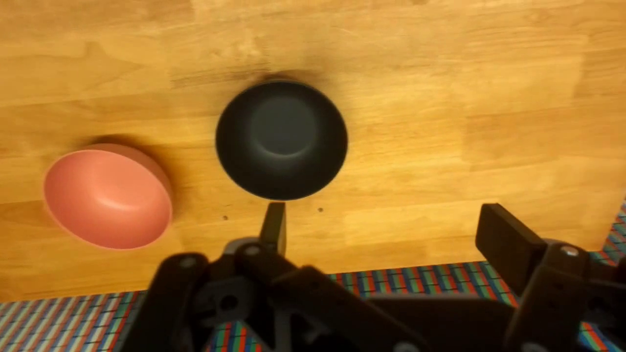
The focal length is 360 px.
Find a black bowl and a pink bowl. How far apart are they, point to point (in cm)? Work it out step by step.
Black bowl: at (281, 138), depth ≈ 53.2 cm
Pink bowl: at (107, 189), depth ≈ 55.9 cm
Difference across the image ≈ 28.3 cm
Depth difference = 55.9 - 53.2 = 2.7 cm
Straight-line distance = sqrt(difference across the image^2 + depth difference^2) = sqrt(28.3^2 + 2.7^2) = 28.4 cm
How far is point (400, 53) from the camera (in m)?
0.473
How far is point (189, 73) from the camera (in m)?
0.478
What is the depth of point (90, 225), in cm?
55.1
